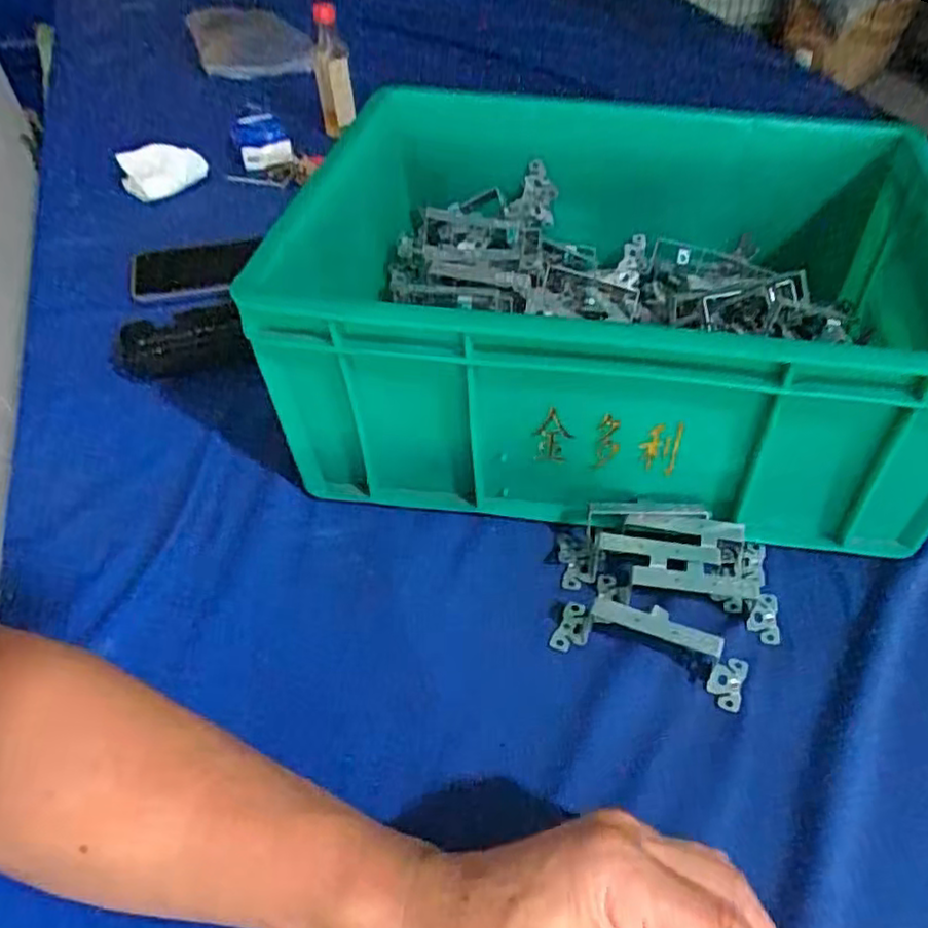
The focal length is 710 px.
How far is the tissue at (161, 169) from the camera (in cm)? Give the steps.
Endpoints: (121, 185), (206, 160)
Actual size ~ 8.4 cm
Size in the image = sqrt((206 - 121)**2 + (185 - 160)**2) = 89 px
Distance = focal length * actual size / size in the image = 710 * 8.4 / 89 = 67.0 cm
